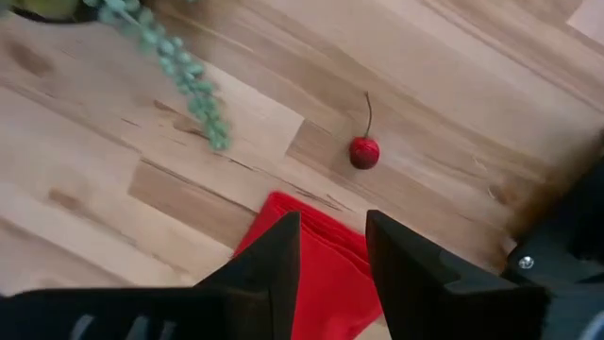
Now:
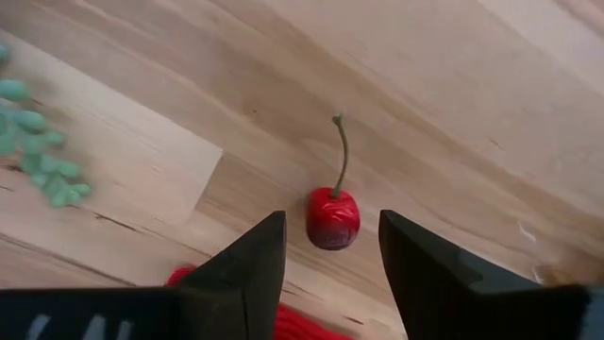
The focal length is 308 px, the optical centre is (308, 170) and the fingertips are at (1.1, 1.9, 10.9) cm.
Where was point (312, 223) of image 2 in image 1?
[352, 156]
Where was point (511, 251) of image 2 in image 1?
[472, 177]
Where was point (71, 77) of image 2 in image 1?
[230, 80]
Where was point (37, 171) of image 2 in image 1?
[212, 128]
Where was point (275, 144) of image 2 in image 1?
[332, 113]
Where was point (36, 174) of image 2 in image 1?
[211, 130]
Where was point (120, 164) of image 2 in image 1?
[248, 128]
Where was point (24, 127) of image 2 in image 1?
[208, 105]
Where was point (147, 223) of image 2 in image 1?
[258, 164]
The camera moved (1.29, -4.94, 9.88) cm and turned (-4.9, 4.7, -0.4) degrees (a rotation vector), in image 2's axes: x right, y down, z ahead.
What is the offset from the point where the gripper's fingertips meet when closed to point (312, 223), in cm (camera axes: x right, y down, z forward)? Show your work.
Match in image 1: (352, 156)
Lens distortion: small
Corrected for the turn = (352, 156) rotated by (4.9, -4.7, 0.4) degrees = (327, 130)
Disparity in y = 130 − 223 = -93 px
Pixels from centre = 130 − 170 = -40 px
Depth = (focal length × move down − pixels from centre × move ahead) / disparity = (308 × (-4.94) − (-40) × 9.88) / (-93) = (-1521.52 − (-395.2)) / (-93) = -1126.32 / (-93) = 12.1 cm
Right of the camera = (x − centre x) × depth / focal length = (312 − 308) × 12.1 / 308 = 0.2 cm
Down from the camera = (y − centre y) × depth / focal length = (223 − 170) × 12.1 / 308 = 2.1 cm
From the fingertips = (right, down, depth) − fingertips = (0.2, 2.1, 12.1) − (1.1, 1.9, 10.9) = (-0.9, 0.2, 1.2) cm
Between the fingers? maybe
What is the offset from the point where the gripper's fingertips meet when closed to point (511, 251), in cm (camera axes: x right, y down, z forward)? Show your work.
Match in image 1: (472, 177)
Lens distortion: small
Corrected for the turn = (472, 177) rotated by (4.9, -4.7, 0.4) degrees = (441, 152)
Disparity in y = 152 − 251 = -99 px
Pixels from centre = 152 − 170 = -18 px
Depth = (focal length × move down − pixels from centre × move ahead) / disparity = (308 × (-4.94) − (-18) × 9.88) / (-99) = (-1521.52 − (-177.84)) / (-99) = -1343.68 / (-99) = 13.6 cm
Right of the camera = (x − centre x) × depth / focal length = (511 − 308) × 13.6 / 308 = 9.0 cm
Down from the camera = (y − centre y) × depth / focal length = (251 − 170) × 13.6 / 308 = 3.6 cm
From the fingertips = (right, down, depth) − fingertips = (9.0, 3.6, 13.6) − (1.1, 1.9, 10.9) = (7.9, 1.7, 2.7) cm
Between the fingers? no
